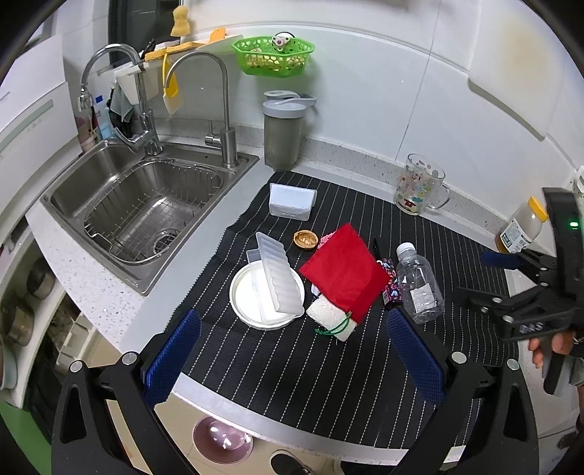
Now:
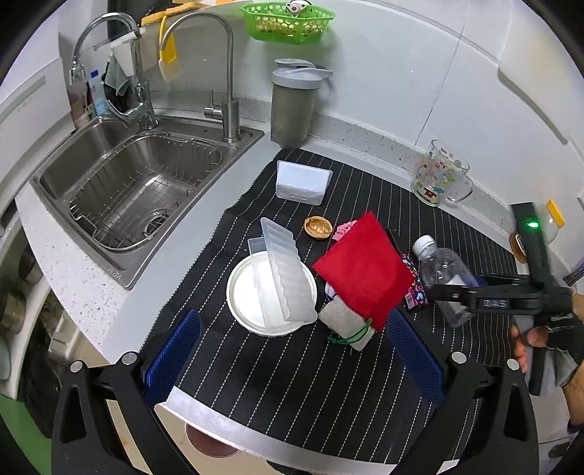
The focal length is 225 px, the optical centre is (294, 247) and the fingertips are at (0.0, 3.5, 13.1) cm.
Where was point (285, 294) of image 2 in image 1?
[277, 295]
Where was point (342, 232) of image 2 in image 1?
[324, 242]
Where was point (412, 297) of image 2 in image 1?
[388, 294]
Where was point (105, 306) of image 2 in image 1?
[123, 310]
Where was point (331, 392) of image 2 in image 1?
[320, 378]
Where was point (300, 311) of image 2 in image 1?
[290, 308]
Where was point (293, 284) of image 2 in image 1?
[284, 286]
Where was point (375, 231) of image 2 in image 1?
[352, 240]
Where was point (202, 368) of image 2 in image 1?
[209, 358]
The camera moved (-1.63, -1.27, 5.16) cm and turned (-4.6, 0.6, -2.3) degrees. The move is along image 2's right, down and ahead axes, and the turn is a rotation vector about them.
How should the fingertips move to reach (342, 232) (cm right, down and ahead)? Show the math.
In image 1: (324, 242)
Lens distortion: small
Without the rotation = (324, 242) rotated by (4.6, -0.6, 2.3) degrees = (322, 225)
Parallax in x = 322 - 342 = -20 px
Pixels from centre = 322 - 294 = 28 px
Depth = (focal length * move right - pixels from centre * move ahead) / parallax = (225 * (-1.63) - 28 * 5.16) / (-20) = (-366.75 - 144.48) / (-20) = -511.23 / (-20) = 25.6 cm
Right of the camera ≈ 5.6 cm
Down from the camera ≈ -1.6 cm
Offset = (right, down, depth) - fingertips = (5.6, -1.6, 25.6) - (0.0, 3.5, 13.1) = (5.6, -5.1, 12.5) cm
Between the fingers? no
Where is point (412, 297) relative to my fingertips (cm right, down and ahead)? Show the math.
In image 1: (388, 294)
Lens distortion: too large to triangulate
Depth by eye ≈ 23.7 cm
Right of the camera ≈ 14.2 cm
Down from the camera ≈ 6.0 cm
Offset = (right, down, depth) - fingertips = (14.2, 6.0, 23.7) - (0.0, 3.5, 13.1) = (14.2, 2.5, 10.6) cm
Between the fingers? no
